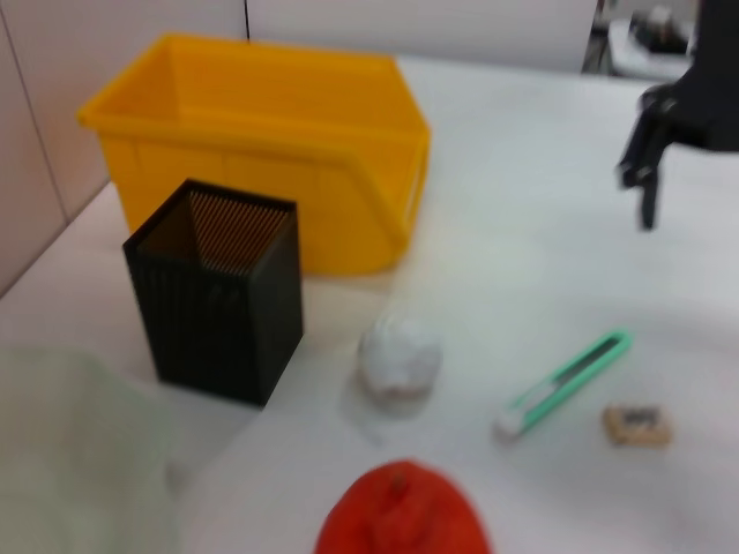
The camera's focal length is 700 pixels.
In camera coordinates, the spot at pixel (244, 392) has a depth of 416 millimetres.
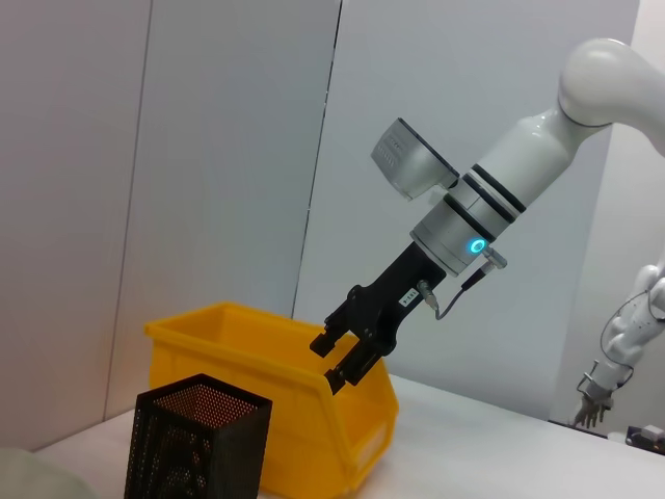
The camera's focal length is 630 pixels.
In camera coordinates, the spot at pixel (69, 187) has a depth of 537 millimetres.
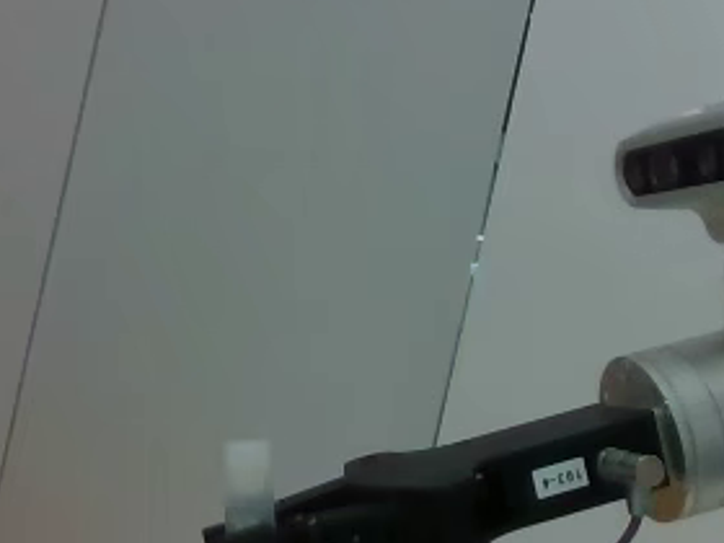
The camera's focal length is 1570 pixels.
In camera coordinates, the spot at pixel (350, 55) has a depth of 838 millimetres.
